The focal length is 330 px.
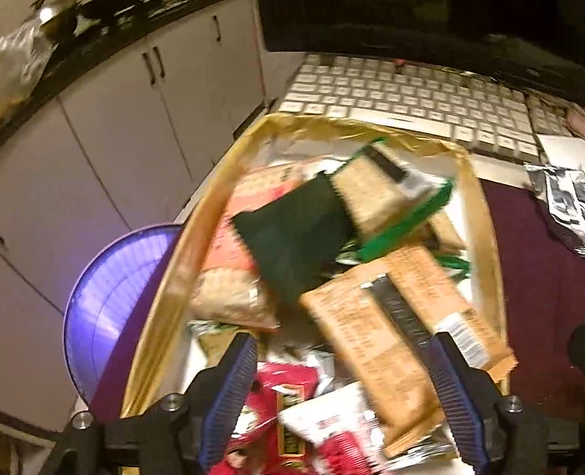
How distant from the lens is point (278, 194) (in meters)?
0.200

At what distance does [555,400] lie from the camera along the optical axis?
0.137 m

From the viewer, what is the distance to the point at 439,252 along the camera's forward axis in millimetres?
189

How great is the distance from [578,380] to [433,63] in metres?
0.375

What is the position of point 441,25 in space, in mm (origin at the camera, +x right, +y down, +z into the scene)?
(161, -251, 295)

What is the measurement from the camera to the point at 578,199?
0.677 feet

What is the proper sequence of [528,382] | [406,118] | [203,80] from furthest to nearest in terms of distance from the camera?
[203,80]
[406,118]
[528,382]

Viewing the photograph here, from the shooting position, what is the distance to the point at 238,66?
1390 mm

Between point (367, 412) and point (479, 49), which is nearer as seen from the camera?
point (367, 412)

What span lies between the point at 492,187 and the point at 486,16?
8.32 inches

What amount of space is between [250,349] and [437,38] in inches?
15.26

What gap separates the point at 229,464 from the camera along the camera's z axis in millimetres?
125

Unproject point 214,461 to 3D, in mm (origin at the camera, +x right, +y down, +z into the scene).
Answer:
(-22, 56, 68)

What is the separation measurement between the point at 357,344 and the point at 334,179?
4.90 inches

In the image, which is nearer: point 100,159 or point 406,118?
point 406,118

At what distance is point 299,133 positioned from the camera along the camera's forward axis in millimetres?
279

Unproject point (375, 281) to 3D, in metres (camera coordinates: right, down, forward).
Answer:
(0.040, 0.022, 0.156)

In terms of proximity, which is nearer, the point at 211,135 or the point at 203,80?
the point at 203,80

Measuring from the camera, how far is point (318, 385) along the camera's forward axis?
0.490 feet

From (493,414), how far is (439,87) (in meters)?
0.354

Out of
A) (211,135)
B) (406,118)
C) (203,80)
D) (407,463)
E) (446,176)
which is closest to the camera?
(407,463)

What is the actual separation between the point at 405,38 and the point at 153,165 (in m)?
0.982

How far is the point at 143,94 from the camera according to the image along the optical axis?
938 mm
